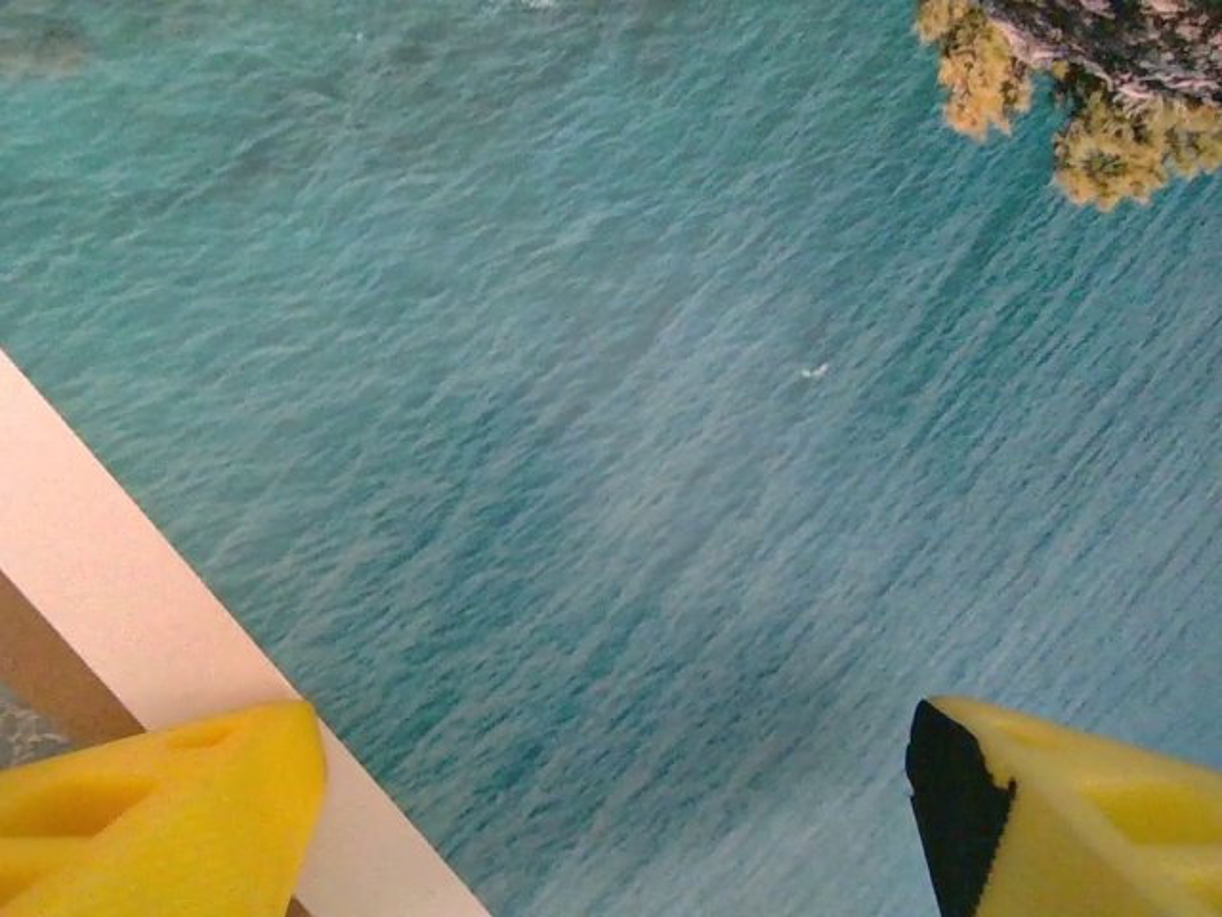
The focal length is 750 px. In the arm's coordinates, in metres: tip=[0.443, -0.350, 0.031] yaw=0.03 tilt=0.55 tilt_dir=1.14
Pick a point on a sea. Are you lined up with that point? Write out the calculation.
Sea: at (638, 411)
Where the gripper would land: (593, 716)
Gap right in the image ≈ 0.006 m
Gap up in the image ≈ 0.042 m
Image right, in the arm's axes = (cos(yaw), sin(yaw)) = (cos(0.03), sin(0.03)) = (1.000, 0.030)
Image up, in the arm's axes = (-sin(yaw), cos(yaw)) = (-0.030, 1.000)
Move = gap right · image right + gap up · image up = 0.006 · (1.000, 0.030) + 0.042 · (-0.030, 1.000) = (0.005, 0.042) m
New position = tip + move = (0.443, -0.350) + (0.005, 0.042) = (0.448, -0.308) m
Length of the move = √(0.005² + 0.042²) = 0.042 m
Lined up (within 0.02 m)? 0.042 ≥ 0.02, so no
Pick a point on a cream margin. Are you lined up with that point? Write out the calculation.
Cream margin: at (83, 553)
Where the gripper would land: (593, 716)
Gap right in the image ≈ -0.063 m
Gap up in the image ≈ 0.025 m
Image right, in the arm's axes = (cos(yaw), sin(yaw)) = (cos(0.03), sin(0.03)) = (1.000, 0.030)
Image up, in the arm's axes = (-sin(yaw), cos(yaw)) = (-0.030, 1.000)
Move = gap right · image right + gap up · image up = -0.063 · (1.000, 0.030) + 0.025 · (-0.030, 1.000) = (-0.064, 0.023) m
New position = tip + move = (0.443, -0.350) + (-0.064, 0.023) = (0.379, -0.327) m
Length of the move = √((-0.064)² + 0.023²) = 0.068 m
Lined up (within 0.02 m)? 0.068 ≥ 0.02, so no
